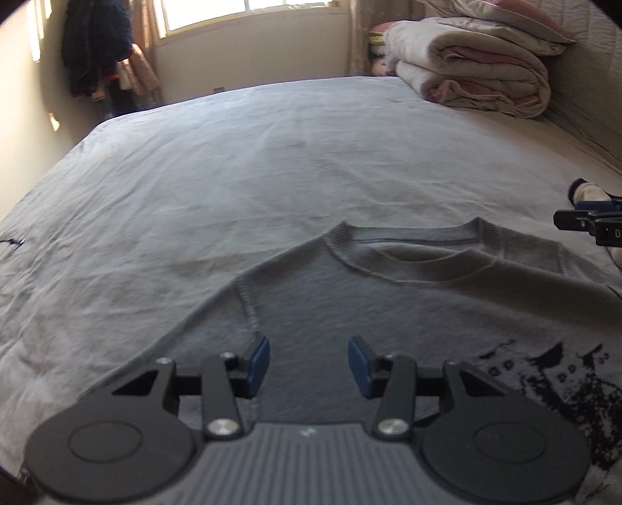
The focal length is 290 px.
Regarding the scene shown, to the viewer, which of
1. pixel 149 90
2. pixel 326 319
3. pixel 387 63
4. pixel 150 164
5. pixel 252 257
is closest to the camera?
pixel 326 319

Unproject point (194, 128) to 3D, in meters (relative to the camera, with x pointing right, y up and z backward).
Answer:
(-0.317, 0.409, -0.698)

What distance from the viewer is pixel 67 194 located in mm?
540

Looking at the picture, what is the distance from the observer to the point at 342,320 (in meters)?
0.229

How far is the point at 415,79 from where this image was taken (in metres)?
0.788

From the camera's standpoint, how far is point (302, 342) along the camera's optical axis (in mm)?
219

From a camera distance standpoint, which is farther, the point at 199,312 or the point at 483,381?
the point at 199,312

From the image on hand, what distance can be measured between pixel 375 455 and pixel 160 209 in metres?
0.435

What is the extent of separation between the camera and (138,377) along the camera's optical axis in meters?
0.080

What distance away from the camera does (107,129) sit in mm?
964

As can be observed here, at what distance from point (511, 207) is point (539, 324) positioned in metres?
0.208

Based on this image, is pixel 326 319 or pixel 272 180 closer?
pixel 326 319

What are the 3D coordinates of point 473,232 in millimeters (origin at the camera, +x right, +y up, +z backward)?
(191, 48, -294)

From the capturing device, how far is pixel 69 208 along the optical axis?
47.1cm

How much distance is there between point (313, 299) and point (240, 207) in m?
0.188

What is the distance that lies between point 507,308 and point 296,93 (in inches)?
37.98

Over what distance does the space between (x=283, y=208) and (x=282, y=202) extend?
16 millimetres

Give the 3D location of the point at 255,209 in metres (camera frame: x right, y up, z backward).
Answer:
(-0.065, 0.083, -0.359)

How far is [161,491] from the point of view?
0.124 feet

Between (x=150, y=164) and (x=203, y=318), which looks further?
(x=150, y=164)

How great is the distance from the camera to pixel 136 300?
26.6 cm

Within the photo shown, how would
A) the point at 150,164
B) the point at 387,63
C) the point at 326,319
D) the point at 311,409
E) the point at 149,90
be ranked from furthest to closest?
the point at 149,90
the point at 387,63
the point at 150,164
the point at 326,319
the point at 311,409

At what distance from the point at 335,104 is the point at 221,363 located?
80.7 cm
